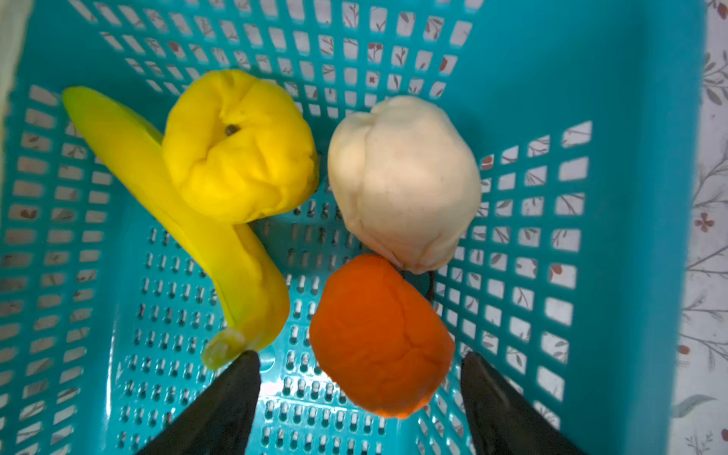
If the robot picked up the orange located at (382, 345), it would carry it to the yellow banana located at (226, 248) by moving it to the left in the frame.
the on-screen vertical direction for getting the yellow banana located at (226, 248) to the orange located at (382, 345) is down
